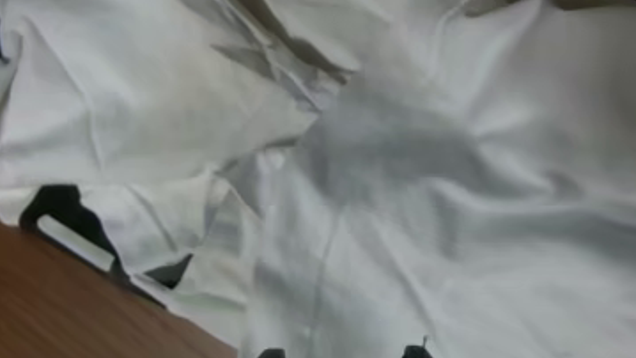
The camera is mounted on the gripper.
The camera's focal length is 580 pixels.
[request] How distant is the surface at (169,77) from the surface at (512,261) (m)? Digits only.
[reply] 0.146
[request] Distance, the surface at (139,23) to the surface at (403,263) (m)? Digits only.
[reply] 0.137
[request] Can you see whether the surface at (512,261) or the surface at (110,355) is farther from the camera?
[reply] surface at (110,355)
[request] distance camera the surface at (403,263)
(in m) Digits only.
[reply] 0.205
[request] I want the one farther from the camera, the surface at (98,291) or the surface at (199,156).
[reply] surface at (98,291)
[request] the depth at the surface at (169,77) (m)? Digits only.
[reply] 0.228
[request] need distance the surface at (98,291) to the surface at (199,156)
(in m) Digits only.
[reply] 0.101
[request] Along the viewing direction, how far away is the surface at (139,23) (m)? Digits only.
[reply] 0.228
